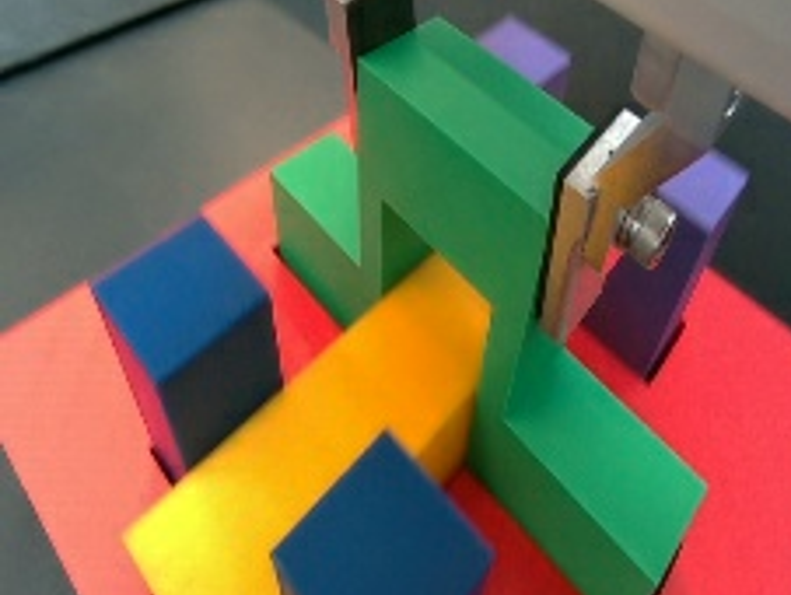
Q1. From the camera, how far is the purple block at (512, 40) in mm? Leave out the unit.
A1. 207

